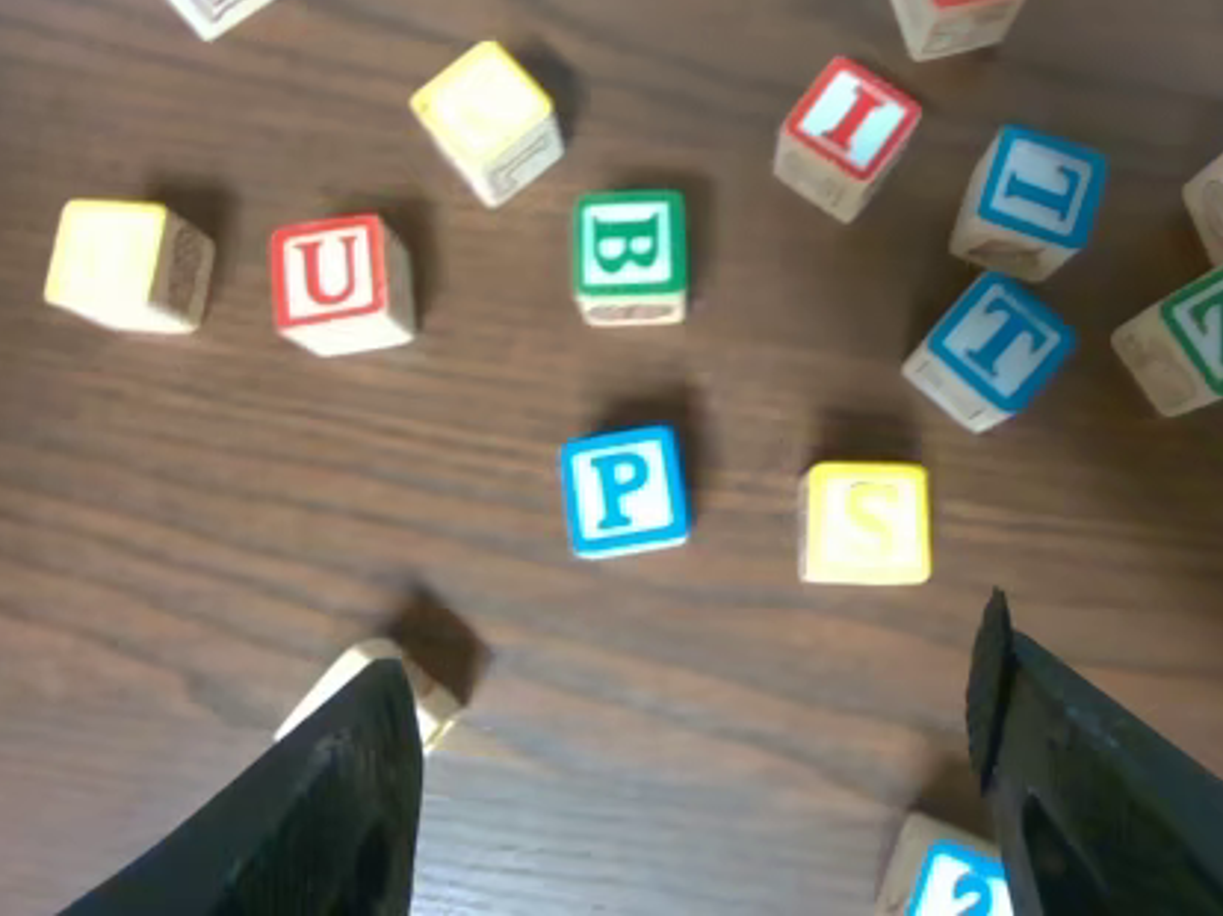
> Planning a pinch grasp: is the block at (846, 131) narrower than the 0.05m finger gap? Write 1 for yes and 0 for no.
1
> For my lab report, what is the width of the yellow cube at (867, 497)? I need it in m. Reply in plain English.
Measured across, the yellow cube at (867, 497) comes to 0.032m.
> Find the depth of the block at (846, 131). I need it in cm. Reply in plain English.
The block at (846, 131) has a depth from the camera of 26.8cm.
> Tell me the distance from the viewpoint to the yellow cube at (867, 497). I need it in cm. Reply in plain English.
The camera sees the yellow cube at (867, 497) at a depth of 24.6cm.
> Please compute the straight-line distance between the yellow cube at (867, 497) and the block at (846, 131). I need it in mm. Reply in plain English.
The real-world distance between the yellow cube at (867, 497) and the block at (846, 131) is approximately 102mm.
